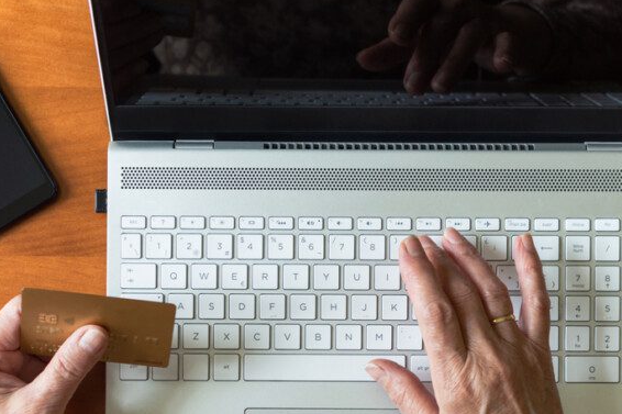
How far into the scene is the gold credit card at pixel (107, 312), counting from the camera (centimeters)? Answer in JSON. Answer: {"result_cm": 56.7}
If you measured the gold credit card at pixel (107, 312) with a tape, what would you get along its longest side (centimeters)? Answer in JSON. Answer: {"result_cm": 8.7}
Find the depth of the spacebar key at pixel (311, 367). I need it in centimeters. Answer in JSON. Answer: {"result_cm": 58.8}
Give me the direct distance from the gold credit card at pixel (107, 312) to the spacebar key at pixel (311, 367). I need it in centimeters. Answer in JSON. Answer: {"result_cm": 12.4}
